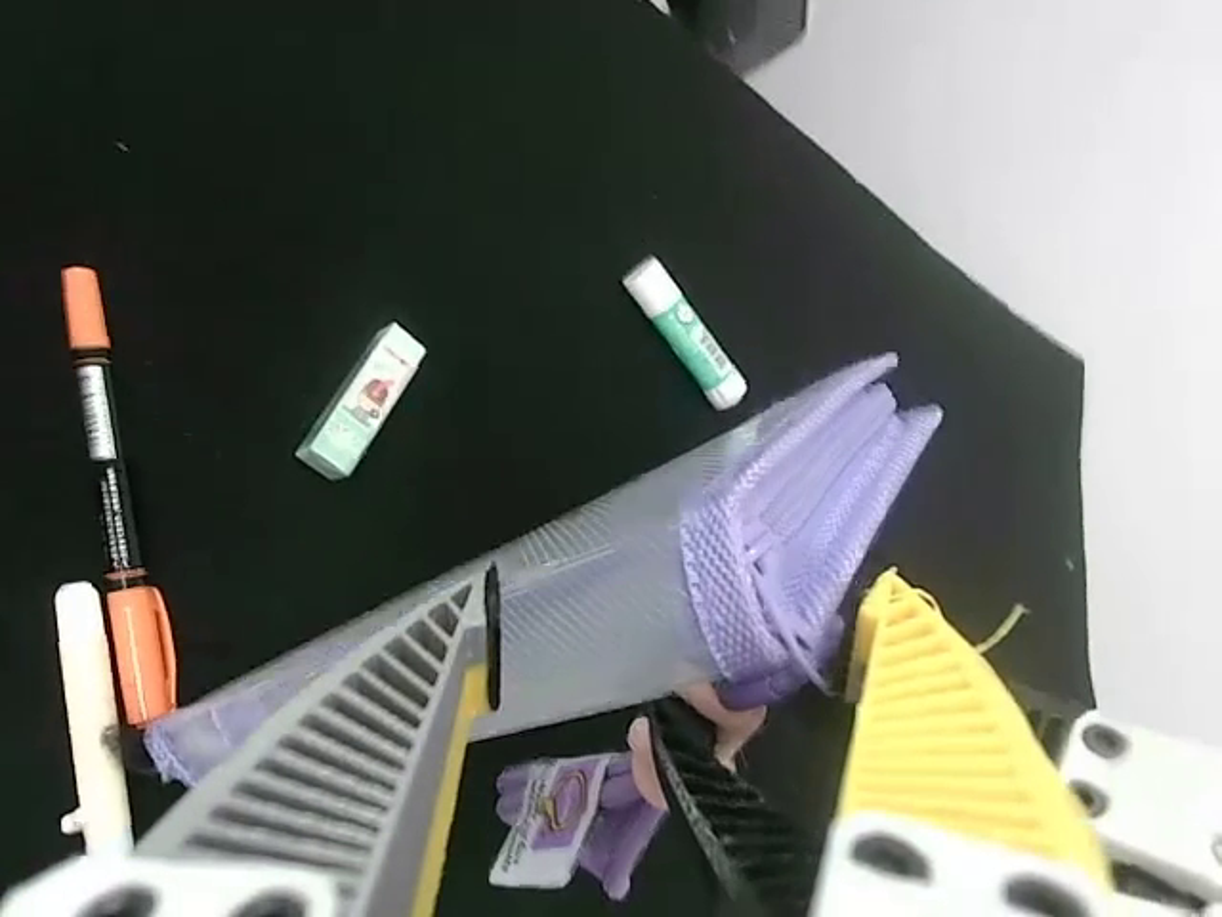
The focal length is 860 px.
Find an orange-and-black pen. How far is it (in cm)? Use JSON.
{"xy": [142, 640], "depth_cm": 27.8}
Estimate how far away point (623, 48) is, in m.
0.512
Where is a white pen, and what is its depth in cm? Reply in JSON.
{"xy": [104, 812], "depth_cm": 26.1}
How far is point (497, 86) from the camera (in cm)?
44.5
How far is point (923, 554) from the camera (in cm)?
56.0
